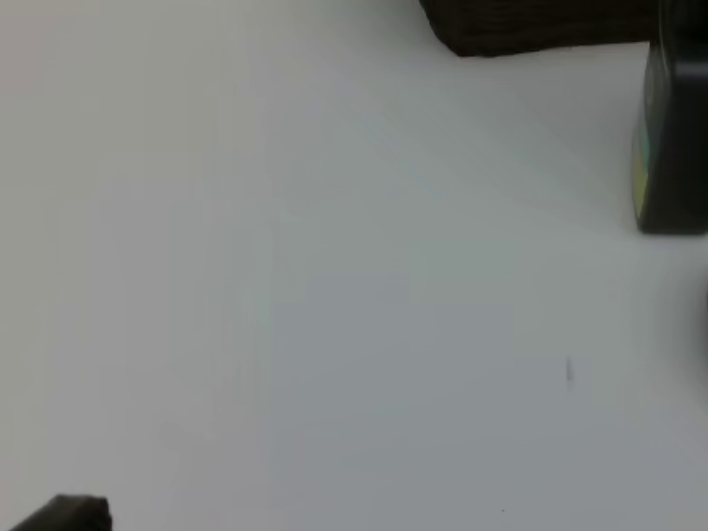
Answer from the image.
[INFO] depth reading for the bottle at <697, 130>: 15.0in
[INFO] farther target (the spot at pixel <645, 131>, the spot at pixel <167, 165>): The spot at pixel <167, 165>
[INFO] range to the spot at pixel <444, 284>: 17.1in
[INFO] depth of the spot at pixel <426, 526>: 14.6in
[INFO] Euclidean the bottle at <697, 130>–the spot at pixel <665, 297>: 3.0in
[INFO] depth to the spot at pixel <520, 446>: 15.2in
